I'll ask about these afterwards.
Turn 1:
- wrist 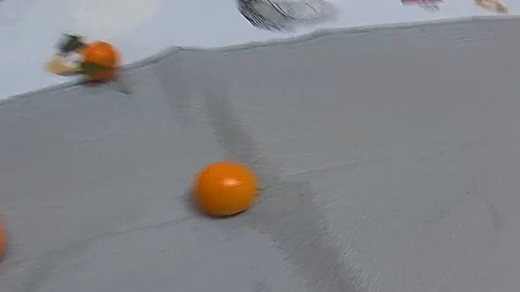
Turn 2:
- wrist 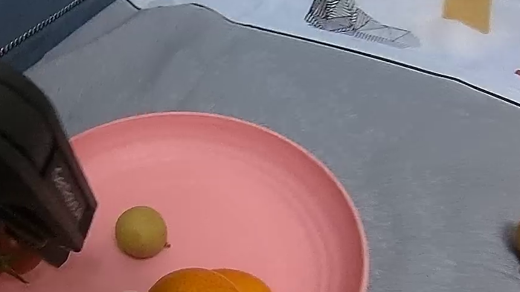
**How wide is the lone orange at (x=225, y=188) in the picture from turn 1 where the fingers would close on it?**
Somewhere near 4.5 centimeters.

